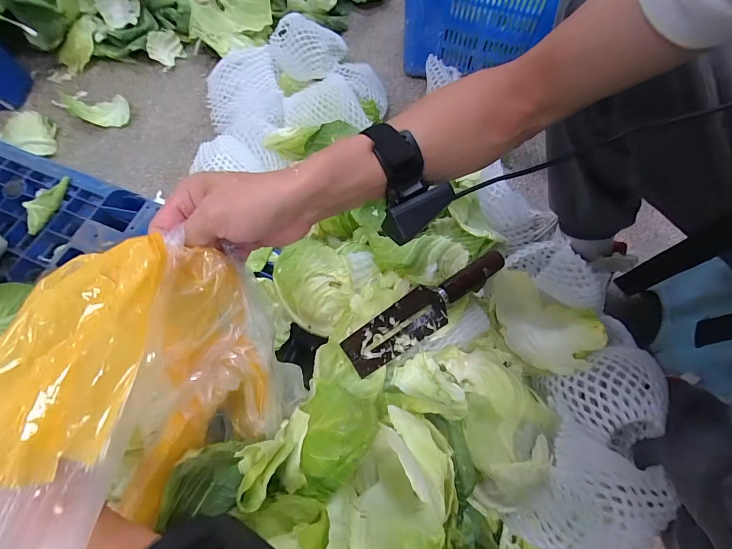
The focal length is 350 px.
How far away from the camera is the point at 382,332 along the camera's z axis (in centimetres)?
44.3

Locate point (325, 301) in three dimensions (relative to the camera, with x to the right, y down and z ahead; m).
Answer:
(-0.053, 0.035, 0.448)

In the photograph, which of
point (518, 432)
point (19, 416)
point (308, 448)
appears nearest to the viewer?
point (19, 416)

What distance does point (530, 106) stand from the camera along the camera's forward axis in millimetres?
304

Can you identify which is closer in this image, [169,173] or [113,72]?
[169,173]

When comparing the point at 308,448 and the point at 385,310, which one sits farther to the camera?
the point at 385,310

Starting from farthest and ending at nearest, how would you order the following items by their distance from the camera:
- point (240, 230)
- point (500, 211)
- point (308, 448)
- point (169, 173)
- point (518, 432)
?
point (169, 173) > point (500, 211) > point (518, 432) > point (308, 448) > point (240, 230)

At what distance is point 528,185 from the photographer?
2.509ft

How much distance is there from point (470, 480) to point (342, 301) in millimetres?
247

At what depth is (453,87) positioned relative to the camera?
1.029 ft

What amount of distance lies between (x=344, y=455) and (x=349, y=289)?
0.199m

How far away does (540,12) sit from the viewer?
2.156ft

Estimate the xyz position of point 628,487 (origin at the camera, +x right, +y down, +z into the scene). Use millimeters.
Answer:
(252, 204, 332)

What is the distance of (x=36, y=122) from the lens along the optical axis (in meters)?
0.790

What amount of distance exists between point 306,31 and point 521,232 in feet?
2.076

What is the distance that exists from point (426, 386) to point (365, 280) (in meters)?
0.152

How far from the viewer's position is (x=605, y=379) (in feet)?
1.379

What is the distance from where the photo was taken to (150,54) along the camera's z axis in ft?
2.937

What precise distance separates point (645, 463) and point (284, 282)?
489 millimetres

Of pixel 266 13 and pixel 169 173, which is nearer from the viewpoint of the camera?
pixel 169 173

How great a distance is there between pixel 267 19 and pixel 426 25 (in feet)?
1.350

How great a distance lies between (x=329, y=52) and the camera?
811mm

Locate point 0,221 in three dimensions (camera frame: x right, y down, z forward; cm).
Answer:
(-60.4, -8.7, 57.0)
